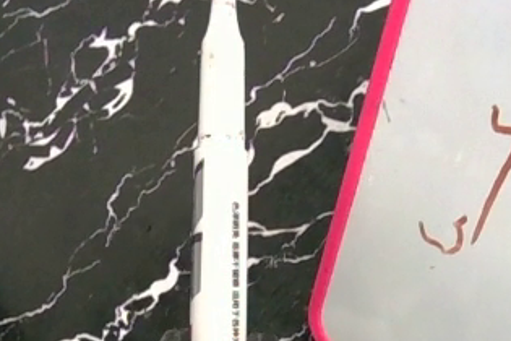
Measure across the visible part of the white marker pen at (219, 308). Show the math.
Physical size ~ 1.0 cm
Opposite edges: (190, 307), (247, 309)
Size in pixels = sqrt((247 - 190)**2 + (309 - 307)**2) = 57 px
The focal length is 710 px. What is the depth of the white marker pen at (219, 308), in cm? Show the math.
Depth = focal length * physical size / size in pixels = 710 * 1.0 / 57 = 12.5 cm
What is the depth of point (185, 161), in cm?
37.9
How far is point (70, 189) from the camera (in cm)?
38.1
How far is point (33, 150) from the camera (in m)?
0.392
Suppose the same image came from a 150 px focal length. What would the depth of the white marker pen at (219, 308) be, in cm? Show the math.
Depth = focal length * physical size / size in pixels = 150 * 1.0 / 57 = 2.6 cm
